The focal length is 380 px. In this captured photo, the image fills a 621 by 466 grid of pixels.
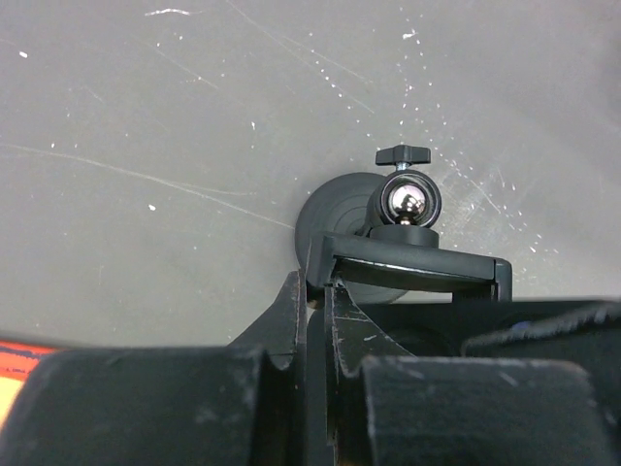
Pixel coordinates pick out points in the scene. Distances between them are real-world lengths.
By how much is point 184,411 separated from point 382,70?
0.35 m

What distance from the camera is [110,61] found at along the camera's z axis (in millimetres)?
339

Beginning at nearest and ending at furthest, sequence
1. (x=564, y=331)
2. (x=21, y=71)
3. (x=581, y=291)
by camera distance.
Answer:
(x=564, y=331)
(x=581, y=291)
(x=21, y=71)

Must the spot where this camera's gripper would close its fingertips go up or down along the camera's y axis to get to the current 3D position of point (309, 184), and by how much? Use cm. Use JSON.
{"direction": "up", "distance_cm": 6.1}

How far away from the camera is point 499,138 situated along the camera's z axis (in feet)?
1.08

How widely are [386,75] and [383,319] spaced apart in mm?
248

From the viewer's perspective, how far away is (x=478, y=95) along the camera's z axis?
33.3cm

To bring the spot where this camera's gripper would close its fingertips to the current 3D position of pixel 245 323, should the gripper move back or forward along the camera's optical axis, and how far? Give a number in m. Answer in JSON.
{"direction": "forward", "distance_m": 0.169}

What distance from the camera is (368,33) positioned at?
13.34 inches

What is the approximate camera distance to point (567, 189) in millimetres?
326

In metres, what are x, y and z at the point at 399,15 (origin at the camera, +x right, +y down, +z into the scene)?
(0.076, -0.198, 0.340)

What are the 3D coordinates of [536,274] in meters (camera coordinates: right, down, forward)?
(0.188, 0.035, 0.320)

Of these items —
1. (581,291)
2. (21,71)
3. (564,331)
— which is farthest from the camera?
(21,71)

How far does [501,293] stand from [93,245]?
12.63 inches

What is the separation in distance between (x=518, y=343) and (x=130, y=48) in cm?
37.9

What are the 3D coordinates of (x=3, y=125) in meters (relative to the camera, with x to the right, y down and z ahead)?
(-0.279, -0.096, 0.335)

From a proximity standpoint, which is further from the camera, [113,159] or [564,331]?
[113,159]

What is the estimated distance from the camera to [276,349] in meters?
0.08

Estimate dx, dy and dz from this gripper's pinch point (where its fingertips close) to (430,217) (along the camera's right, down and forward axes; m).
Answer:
(0.045, -0.025, 0.001)

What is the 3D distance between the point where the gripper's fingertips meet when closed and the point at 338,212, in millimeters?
168

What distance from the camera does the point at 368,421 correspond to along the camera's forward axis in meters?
0.03

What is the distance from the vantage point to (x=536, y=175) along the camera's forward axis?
0.33 meters

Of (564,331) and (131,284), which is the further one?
(131,284)

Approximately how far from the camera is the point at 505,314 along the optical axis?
0.426 ft

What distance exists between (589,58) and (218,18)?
0.34m

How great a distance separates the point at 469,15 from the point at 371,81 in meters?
0.11
